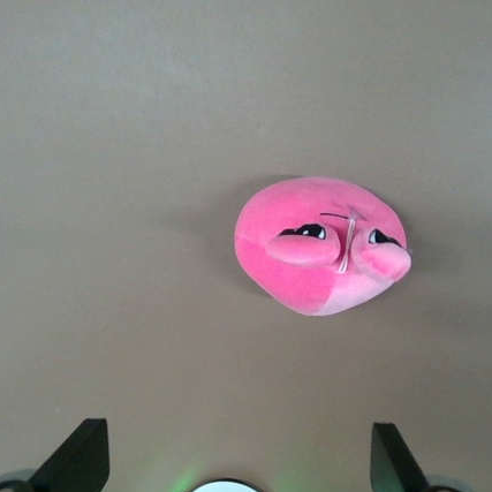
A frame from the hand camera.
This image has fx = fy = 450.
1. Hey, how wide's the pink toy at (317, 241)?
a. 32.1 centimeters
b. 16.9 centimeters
b.
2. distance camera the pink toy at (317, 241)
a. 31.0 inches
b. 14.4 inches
b.
